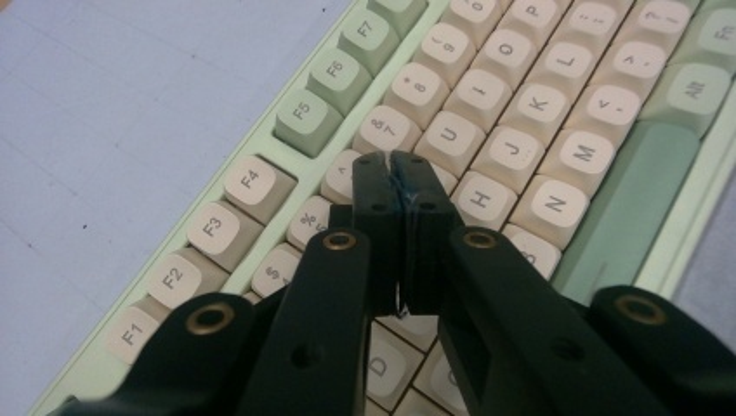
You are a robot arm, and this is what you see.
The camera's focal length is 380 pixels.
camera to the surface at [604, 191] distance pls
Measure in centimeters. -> 11.3 cm
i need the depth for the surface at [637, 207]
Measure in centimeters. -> 10.7 cm
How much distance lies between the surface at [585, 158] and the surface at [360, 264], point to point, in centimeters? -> 8.2 cm
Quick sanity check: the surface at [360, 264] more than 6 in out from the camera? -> No
